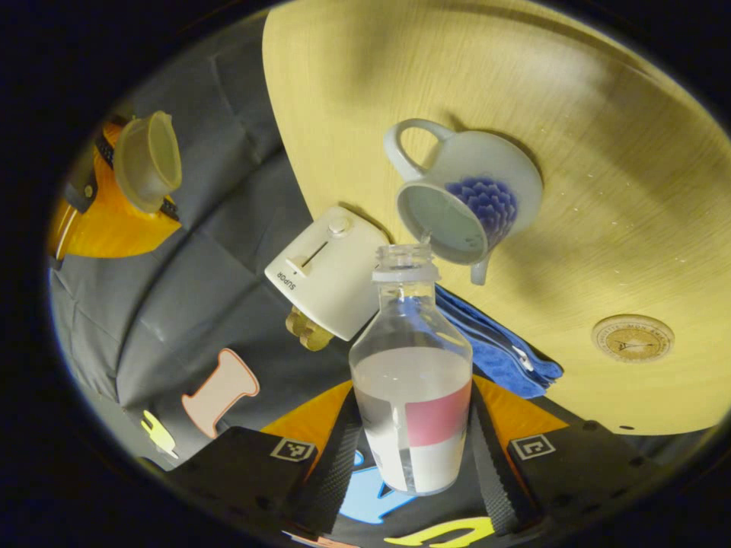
Distance to the point at x=256, y=167 exceeds distance to the white toaster at x=328, y=270 by how much? Use a full sentence.
Taking the white toaster at x=328, y=270 as the reference, the point at x=256, y=167 is farther away by 0.162 m.
Estimate how far from the lens the point at x=500, y=289 is. Use a full sentence.
In this image, the depth of the point at x=500, y=289 is roughly 0.243 m.
Okay, how far behind the white teapot at x=467, y=202 does the point at x=577, y=240 sit? Use a full sentence.
The difference in camera distance, the point at x=577, y=240 minus the white teapot at x=467, y=202, is 0.025 m.
